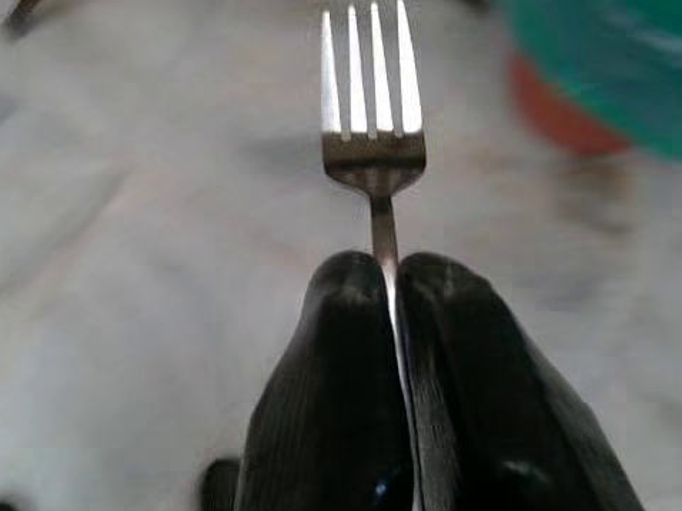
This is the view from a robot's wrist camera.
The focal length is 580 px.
Depth comparison of the surface at 341,124 and the surface at 24,490: the farther is the surface at 24,490.
In camera coordinates, the fork near 374,160 has a depth of one hundred twenty-one millimetres.
A straight line from the surface at 263,27 to the fork near 374,160 would be seven hundred twenty-four millimetres long.
The depth of the surface at 568,249 is eight hundred millimetres.
The surface at 231,347 sits six hundred fifty-one millimetres from the camera.
The surface at 341,124 and the surface at 602,297 sit about seven hundred sixty millimetres from each other.
The surface at 63,331 appears at a camera distance of six hundred fifty-one millimetres.
